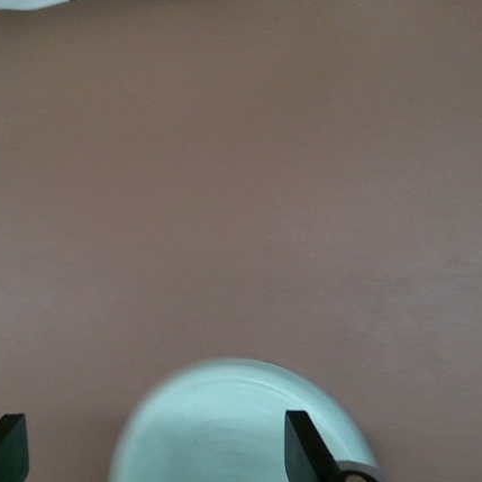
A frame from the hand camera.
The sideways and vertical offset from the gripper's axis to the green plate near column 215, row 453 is 31 mm to the right and 89 mm down.
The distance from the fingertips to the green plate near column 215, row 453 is 164 mm.
